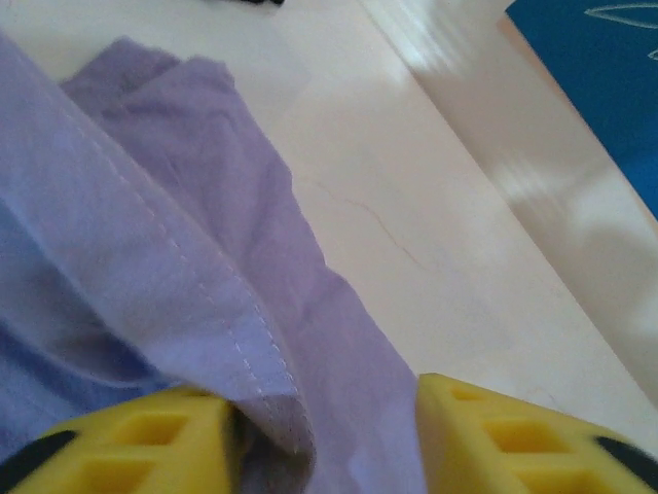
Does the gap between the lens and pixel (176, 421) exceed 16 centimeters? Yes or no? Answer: no
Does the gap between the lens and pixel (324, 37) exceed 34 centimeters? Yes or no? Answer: yes
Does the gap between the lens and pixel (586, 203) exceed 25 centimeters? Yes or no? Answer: yes
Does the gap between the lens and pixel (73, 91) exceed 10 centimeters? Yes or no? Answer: yes
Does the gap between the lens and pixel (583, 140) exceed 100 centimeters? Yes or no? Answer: no
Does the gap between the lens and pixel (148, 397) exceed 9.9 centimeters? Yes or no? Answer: no
